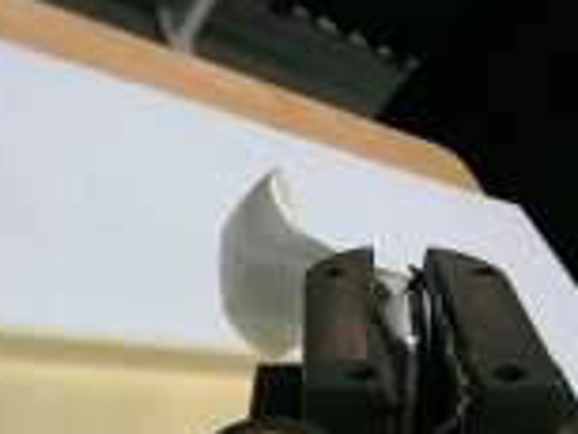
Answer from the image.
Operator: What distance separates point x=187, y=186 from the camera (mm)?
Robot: Roughly 465 mm
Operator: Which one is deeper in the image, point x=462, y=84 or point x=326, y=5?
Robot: Point x=326, y=5
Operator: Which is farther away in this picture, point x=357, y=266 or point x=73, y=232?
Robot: Point x=73, y=232
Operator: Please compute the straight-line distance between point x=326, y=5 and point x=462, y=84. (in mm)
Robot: Roughly 1088 mm
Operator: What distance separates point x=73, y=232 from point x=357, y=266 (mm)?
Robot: Roughly 288 mm
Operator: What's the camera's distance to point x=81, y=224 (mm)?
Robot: Roughly 391 mm
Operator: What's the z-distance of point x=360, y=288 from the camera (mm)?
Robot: Roughly 106 mm
